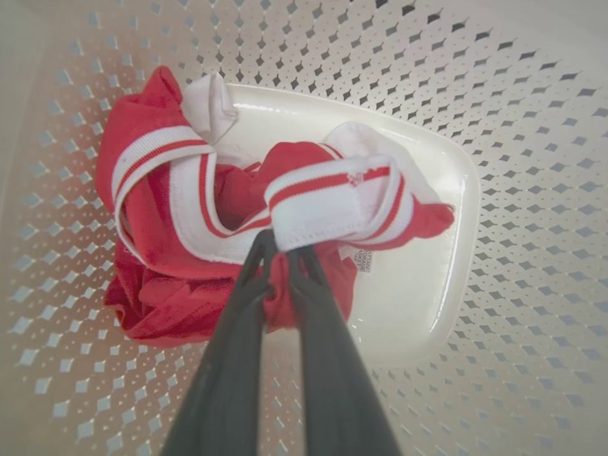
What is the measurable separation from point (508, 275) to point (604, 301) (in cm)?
6.1

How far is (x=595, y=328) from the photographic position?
6.85 inches

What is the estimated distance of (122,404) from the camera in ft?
0.467

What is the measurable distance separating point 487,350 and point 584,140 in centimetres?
15.0

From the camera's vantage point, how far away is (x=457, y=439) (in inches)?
7.32

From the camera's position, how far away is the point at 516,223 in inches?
9.11

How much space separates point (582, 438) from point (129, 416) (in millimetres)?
223

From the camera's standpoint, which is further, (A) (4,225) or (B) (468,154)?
(B) (468,154)

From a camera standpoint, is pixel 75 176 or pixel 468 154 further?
pixel 468 154

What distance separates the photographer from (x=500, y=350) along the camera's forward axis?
0.222 m

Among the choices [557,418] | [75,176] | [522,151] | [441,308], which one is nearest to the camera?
[75,176]

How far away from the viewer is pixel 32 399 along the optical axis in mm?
114

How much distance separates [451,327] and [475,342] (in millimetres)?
24

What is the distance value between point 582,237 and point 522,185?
0.053m

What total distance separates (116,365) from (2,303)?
0.062m

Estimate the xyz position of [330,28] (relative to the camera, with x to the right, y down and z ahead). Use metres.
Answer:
(0.014, -0.107, 0.166)

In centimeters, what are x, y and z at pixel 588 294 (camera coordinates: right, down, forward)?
(16.2, 3.8, 18.2)

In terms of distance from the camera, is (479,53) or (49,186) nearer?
(49,186)

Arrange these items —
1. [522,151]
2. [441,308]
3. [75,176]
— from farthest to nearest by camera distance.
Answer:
[441,308], [522,151], [75,176]

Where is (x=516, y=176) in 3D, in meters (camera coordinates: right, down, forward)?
(0.153, -0.037, 0.229)

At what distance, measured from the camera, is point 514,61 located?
15.9 cm

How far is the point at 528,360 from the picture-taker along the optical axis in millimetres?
203

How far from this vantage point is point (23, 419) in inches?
4.25
